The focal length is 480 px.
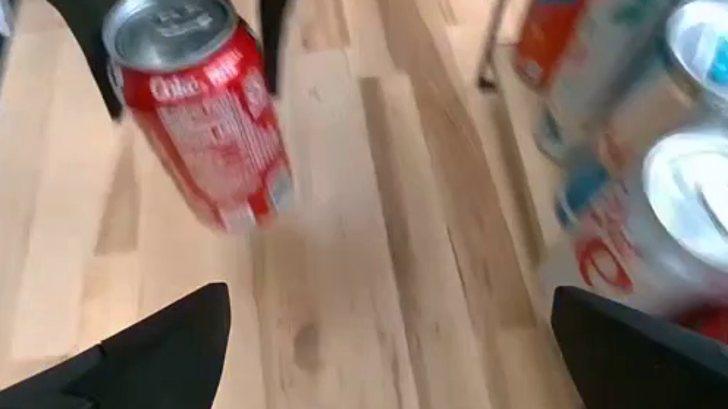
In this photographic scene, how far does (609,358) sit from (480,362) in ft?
0.754

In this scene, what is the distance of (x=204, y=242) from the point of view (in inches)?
13.56

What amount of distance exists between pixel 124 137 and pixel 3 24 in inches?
7.66

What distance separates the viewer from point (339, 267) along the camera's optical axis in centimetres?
33.4

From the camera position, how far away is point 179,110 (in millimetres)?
190

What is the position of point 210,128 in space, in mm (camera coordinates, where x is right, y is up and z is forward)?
(-65, 32, 200)

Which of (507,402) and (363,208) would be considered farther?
(363,208)

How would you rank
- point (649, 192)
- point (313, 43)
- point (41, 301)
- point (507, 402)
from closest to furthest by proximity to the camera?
point (649, 192), point (507, 402), point (41, 301), point (313, 43)

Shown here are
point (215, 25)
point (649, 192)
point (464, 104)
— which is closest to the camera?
point (649, 192)

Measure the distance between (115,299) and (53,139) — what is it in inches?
6.36

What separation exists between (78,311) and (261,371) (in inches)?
5.43

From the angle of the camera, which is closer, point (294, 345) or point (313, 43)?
point (294, 345)

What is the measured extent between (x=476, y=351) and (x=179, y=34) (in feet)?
0.811

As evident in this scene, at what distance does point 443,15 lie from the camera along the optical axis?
44.9cm

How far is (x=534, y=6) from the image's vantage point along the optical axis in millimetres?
310

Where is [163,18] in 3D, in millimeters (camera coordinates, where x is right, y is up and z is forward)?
(-80, 74, 190)

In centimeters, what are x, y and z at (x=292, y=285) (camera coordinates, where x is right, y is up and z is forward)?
(-4.9, -5.6, 32.8)

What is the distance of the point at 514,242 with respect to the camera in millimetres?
339

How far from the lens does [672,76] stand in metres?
0.185

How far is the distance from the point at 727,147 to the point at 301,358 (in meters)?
0.248

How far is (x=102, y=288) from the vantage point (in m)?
0.330

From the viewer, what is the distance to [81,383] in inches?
2.37

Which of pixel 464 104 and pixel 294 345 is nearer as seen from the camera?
pixel 294 345
